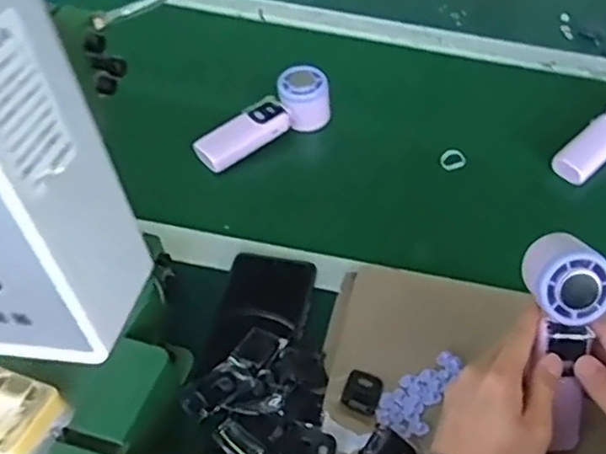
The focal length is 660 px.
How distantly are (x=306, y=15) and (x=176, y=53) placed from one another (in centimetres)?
21.8

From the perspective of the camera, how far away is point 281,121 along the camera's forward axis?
2.457 feet

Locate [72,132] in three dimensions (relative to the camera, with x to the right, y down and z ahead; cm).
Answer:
(-7.1, -3.0, 22.1)

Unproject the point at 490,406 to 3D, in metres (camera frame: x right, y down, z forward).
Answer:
(0.124, 0.119, 0.420)

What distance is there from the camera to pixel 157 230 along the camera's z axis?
0.664 m

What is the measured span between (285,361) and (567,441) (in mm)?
234

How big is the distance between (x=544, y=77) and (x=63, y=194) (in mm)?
776

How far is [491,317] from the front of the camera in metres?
0.607

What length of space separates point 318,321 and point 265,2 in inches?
21.50

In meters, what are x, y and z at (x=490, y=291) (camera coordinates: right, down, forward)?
(0.181, 0.062, 0.610)

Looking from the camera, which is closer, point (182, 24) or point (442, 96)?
point (442, 96)

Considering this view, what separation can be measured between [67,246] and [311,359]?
36.7 centimetres

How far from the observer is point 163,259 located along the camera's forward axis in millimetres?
596

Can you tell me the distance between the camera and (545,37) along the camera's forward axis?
91.5cm

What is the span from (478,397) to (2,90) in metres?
0.349

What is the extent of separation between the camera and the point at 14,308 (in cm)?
24.4

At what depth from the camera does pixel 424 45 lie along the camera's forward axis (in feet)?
2.953

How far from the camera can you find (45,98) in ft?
0.683

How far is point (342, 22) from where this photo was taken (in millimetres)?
941
